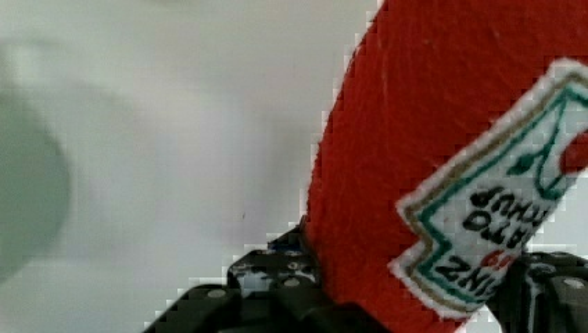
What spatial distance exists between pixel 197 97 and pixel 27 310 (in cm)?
15.4

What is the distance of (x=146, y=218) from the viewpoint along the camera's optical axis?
25.2cm

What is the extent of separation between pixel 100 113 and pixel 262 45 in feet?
0.348

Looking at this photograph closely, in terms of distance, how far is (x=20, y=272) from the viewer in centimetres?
24.4

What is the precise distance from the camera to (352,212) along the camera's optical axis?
0.122 meters

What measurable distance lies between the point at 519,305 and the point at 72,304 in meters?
0.228

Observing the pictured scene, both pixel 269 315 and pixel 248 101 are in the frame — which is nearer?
pixel 269 315

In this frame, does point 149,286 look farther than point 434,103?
Yes

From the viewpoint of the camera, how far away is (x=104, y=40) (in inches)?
10.53

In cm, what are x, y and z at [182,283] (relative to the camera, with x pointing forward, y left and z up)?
(24.5, 6.7, -7.0)

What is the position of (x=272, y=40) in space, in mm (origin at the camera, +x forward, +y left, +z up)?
(266, 17, 75)

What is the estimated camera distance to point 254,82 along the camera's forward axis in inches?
10.34

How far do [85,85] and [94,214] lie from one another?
0.257ft

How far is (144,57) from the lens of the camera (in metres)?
0.264

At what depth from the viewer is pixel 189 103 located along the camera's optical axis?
261 mm

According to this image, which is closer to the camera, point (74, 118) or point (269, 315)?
point (269, 315)

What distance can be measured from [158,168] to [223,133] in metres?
0.044

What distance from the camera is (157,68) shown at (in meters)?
0.263

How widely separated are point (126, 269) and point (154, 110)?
95 millimetres

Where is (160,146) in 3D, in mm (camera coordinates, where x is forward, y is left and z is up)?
(257, 83, 9)

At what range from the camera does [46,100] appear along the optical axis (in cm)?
26.0
